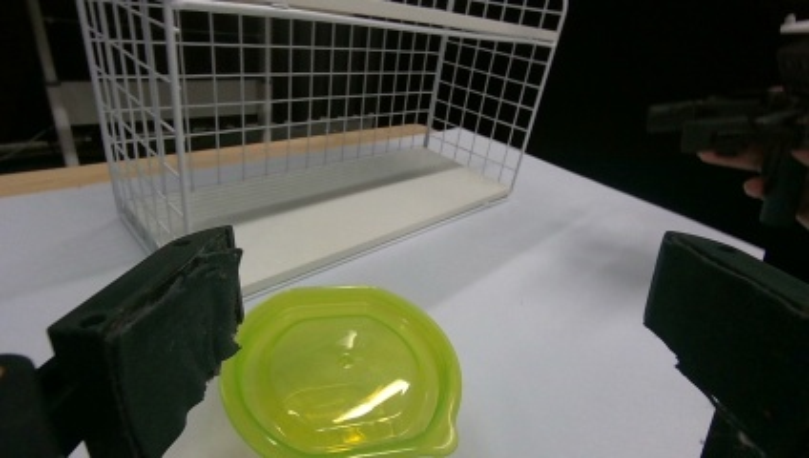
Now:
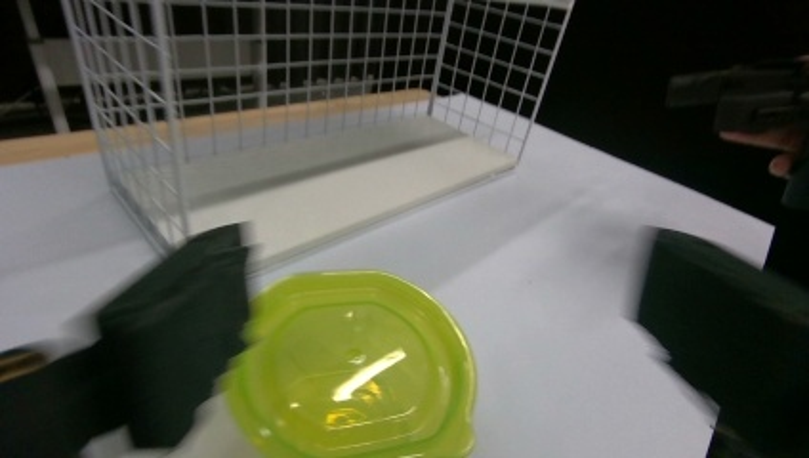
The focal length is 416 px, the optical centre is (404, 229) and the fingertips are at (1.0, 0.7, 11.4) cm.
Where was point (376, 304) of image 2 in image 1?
[368, 317]
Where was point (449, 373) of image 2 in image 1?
[435, 378]
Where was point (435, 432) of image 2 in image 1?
[421, 432]
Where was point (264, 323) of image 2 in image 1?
[259, 334]
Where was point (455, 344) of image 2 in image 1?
[442, 352]
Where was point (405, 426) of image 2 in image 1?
[393, 427]
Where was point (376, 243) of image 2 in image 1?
[372, 265]
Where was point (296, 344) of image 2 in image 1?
[291, 353]
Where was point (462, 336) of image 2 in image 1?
[450, 345]
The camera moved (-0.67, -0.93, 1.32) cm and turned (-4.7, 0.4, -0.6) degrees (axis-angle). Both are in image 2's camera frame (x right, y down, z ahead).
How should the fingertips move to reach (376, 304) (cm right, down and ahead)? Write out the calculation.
Match in image 1: (368, 317)
Lens distortion: small
With the camera's turn undone = (368, 317) rotated by (4.7, -0.4, 0.6) degrees = (365, 282)
Parallax in y = 282 - 304 = -22 px
Pixels from centre = 282 - 229 = 53 px
Depth = (focal length * move down - pixels from centre * move ahead) / parallax = (416 * (-0.93) - 53 * 1.32) / (-22) = (-386.88 - 69.96) / (-22) = -456.84 / (-22) = 20.8 cm
Right of the camera = (x - centre x) * depth / focal length = (376 - 404) * 20.8 / 416 = -1.4 cm
Down from the camera = (y - centre y) * depth / focal length = (304 - 229) * 20.8 / 416 = 3.8 cm
Offset = (right, down, depth) - fingertips = (-1.4, 3.8, 20.8) - (1.0, 0.7, 11.4) = (-2.4, 3.1, 9.4) cm
Between the fingers? no
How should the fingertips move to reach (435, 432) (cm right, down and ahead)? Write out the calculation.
Match in image 1: (421, 432)
Lens distortion: small
With the camera's turn undone = (421, 432) rotated by (4.7, -0.4, 0.6) degrees = (416, 391)
Parallax in y = 391 - 432 = -41 px
Pixels from centre = 391 - 229 = 162 px
Depth = (focal length * move down - pixels from centre * move ahead) / parallax = (416 * (-0.93) - 162 * 1.32) / (-41) = (-386.88 - 213.84) / (-41) = -600.72 / (-41) = 14.7 cm
Right of the camera = (x - centre x) * depth / focal length = (435 - 404) * 14.7 / 416 = 1.1 cm
Down from the camera = (y - centre y) * depth / focal length = (432 - 229) * 14.7 / 416 = 7.2 cm
Offset = (right, down, depth) - fingertips = (1.1, 7.2, 14.7) - (1.0, 0.7, 11.4) = (0.1, 6.5, 3.3) cm
Between the fingers? no
